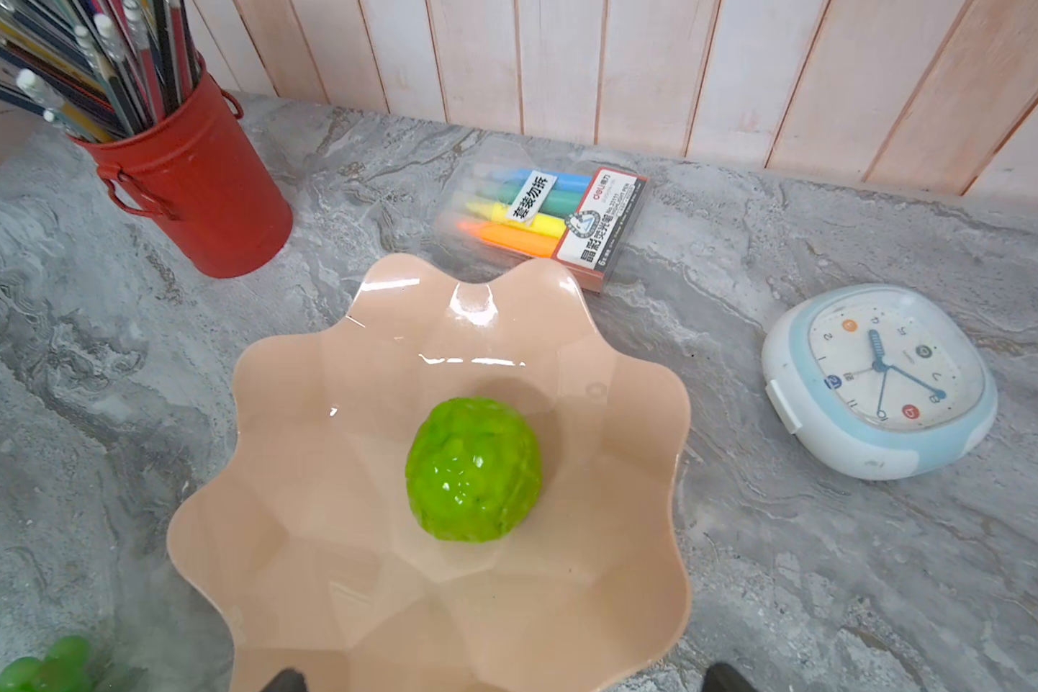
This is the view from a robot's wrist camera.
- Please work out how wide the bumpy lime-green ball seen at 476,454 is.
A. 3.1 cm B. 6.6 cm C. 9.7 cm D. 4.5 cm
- B
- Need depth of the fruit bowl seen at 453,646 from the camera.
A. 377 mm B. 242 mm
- B
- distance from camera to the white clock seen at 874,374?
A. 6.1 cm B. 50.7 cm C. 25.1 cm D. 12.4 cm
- C
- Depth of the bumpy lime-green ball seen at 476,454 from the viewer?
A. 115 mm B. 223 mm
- B
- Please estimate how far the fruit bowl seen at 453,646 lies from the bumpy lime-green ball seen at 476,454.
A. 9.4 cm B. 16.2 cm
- A
